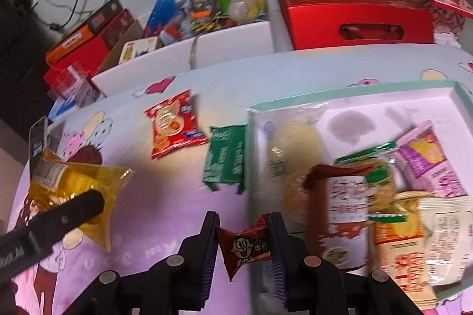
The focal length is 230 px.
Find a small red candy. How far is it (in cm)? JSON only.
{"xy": [245, 247], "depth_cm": 11.5}
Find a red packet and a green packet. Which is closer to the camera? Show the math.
Red packet: pixel (174, 124), depth ≈ 26.7 cm
Green packet: pixel (226, 157), depth ≈ 23.5 cm
Depths: 23.5 < 26.7
Closer: green packet
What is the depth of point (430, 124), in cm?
17.3
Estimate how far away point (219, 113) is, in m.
0.301
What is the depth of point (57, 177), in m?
0.131
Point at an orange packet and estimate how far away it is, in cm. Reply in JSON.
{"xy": [399, 252], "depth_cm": 12.7}
